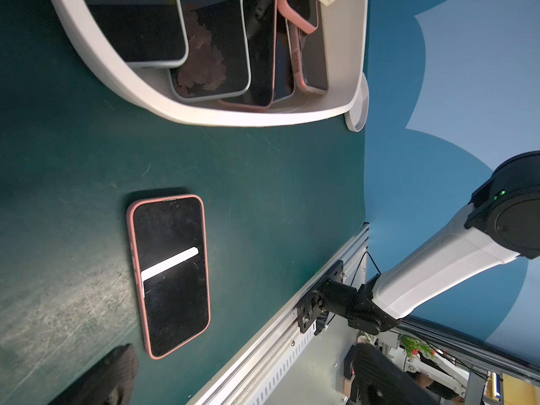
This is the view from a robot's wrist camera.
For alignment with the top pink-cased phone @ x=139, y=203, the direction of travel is left.
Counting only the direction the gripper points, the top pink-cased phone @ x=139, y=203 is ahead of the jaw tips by 0.11m.
